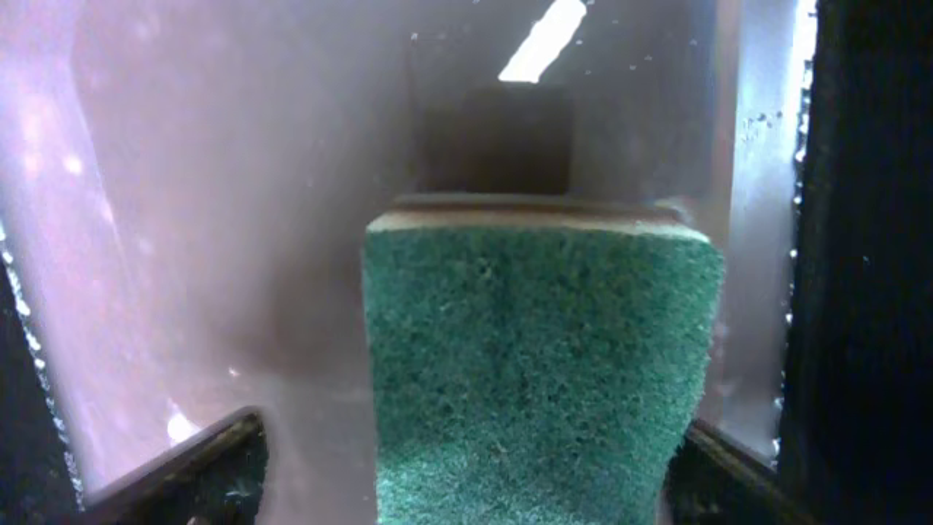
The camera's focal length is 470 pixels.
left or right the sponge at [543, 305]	right
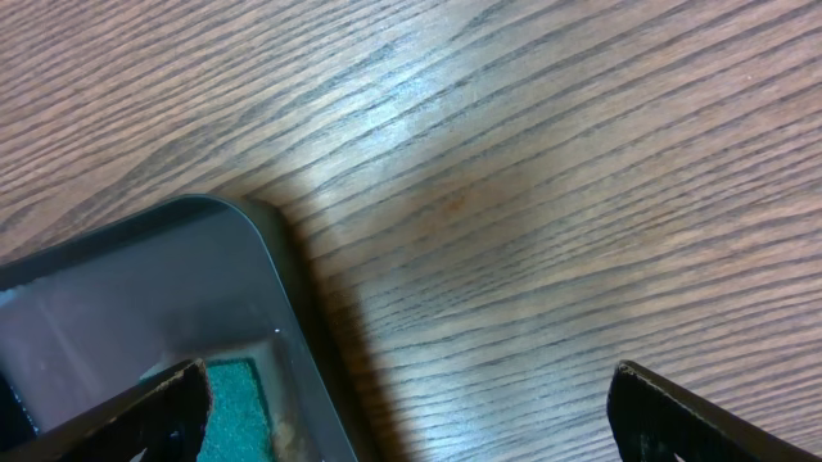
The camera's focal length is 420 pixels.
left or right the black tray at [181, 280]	left
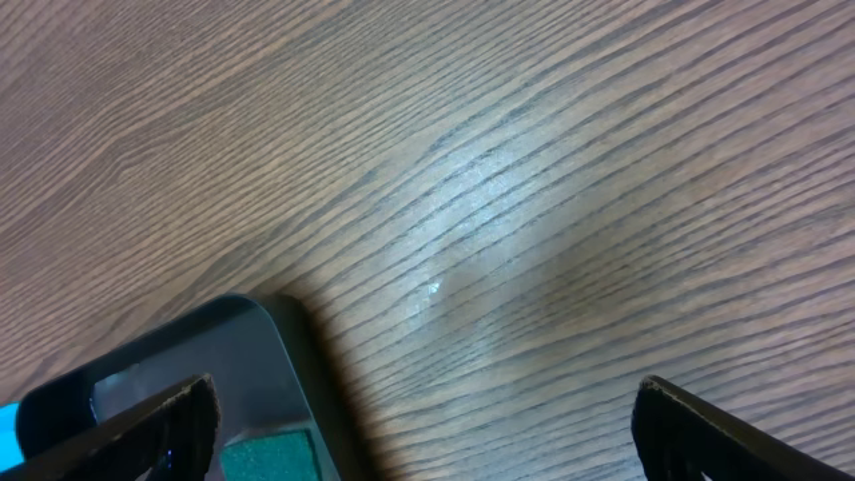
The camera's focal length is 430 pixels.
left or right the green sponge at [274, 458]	left
